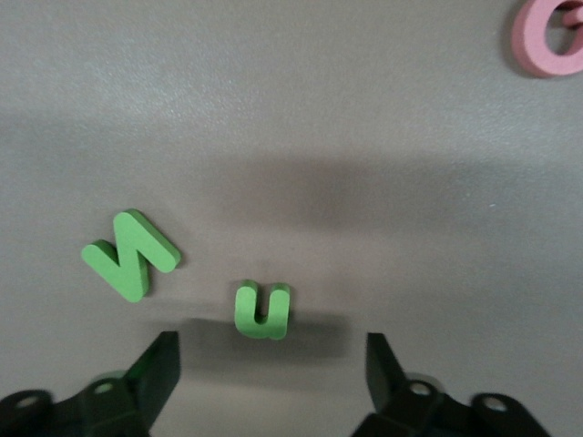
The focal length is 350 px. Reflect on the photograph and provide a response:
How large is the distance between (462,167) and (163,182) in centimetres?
12.6

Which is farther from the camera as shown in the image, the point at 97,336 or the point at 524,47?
the point at 97,336

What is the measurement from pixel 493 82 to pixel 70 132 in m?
0.173

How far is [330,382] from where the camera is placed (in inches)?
6.71

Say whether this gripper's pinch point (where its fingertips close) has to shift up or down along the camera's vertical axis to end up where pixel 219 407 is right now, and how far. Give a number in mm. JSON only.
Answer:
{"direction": "down", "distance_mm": 29}

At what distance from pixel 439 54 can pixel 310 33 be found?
0.052 m

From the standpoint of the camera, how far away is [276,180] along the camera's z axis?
5.86 inches

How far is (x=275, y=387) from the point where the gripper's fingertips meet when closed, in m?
0.019

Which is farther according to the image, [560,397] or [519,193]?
[560,397]

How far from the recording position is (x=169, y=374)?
0.143m

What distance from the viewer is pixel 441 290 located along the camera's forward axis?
161 mm

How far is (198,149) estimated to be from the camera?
146 mm

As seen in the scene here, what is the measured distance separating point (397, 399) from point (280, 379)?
0.080 meters

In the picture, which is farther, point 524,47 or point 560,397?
point 560,397

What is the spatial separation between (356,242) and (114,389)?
0.104 m

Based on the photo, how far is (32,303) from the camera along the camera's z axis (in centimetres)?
16.0

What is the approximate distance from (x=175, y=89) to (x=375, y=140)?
84mm

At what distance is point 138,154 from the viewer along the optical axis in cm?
14.6

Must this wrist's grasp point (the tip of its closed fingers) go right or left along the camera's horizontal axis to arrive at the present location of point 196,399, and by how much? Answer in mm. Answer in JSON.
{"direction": "left", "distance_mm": 38}

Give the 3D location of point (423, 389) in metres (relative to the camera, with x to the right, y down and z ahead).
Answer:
(0.039, 0.051, 0.107)

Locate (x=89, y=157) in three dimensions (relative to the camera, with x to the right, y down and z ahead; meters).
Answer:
(-0.085, -0.027, 0.146)

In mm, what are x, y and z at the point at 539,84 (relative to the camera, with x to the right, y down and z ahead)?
(99, -56, 141)

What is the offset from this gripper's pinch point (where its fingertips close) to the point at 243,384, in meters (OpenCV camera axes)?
(-0.014, 0.017, 0.006)

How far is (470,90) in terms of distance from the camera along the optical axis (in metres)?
0.142

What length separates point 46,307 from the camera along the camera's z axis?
16.1 cm
